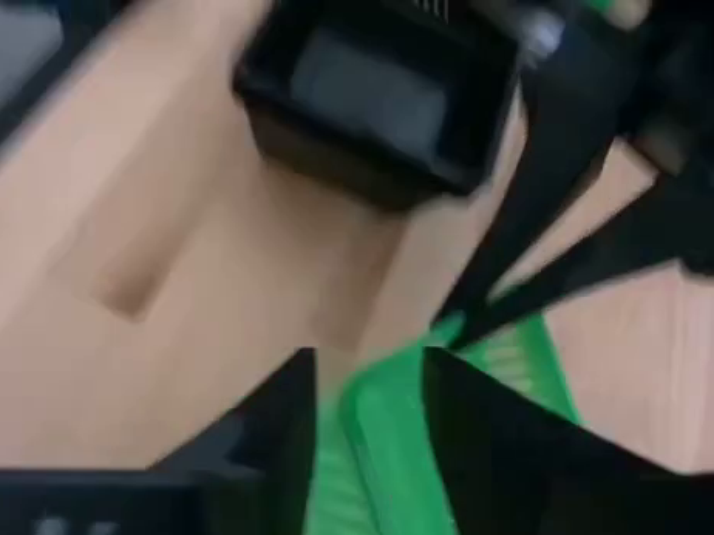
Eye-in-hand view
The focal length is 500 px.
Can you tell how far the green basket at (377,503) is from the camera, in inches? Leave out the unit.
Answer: 8.1
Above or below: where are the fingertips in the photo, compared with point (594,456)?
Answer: above
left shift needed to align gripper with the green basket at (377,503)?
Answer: no
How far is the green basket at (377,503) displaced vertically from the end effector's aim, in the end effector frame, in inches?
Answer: down: 4.0
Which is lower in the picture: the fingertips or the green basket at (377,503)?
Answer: the green basket at (377,503)
